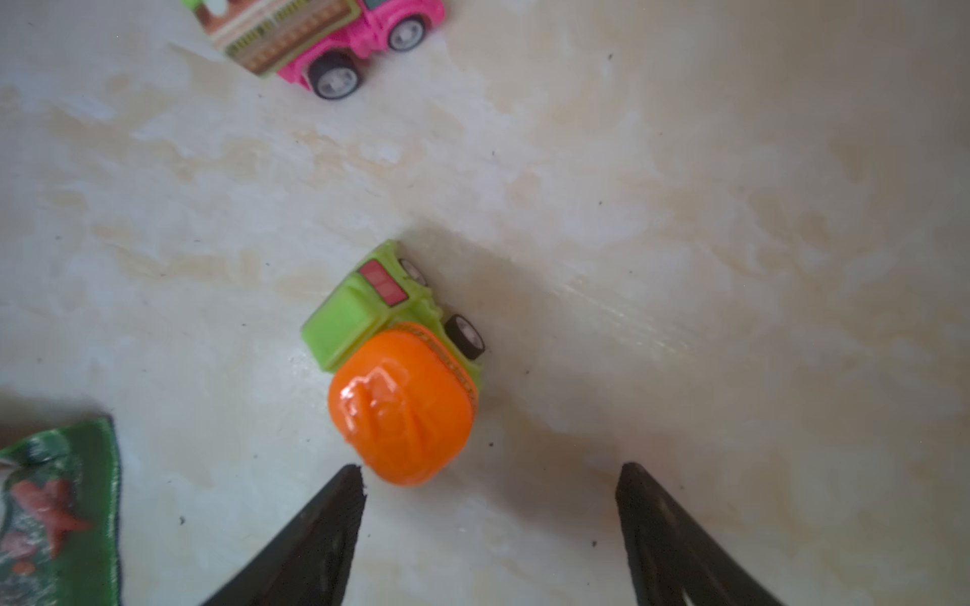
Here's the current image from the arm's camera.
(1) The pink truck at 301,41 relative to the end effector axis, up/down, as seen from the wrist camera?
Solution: 10.0 centimeters up
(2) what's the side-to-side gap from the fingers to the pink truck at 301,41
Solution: 4.1 centimeters to the left
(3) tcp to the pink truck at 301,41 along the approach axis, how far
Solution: 3.0 centimeters
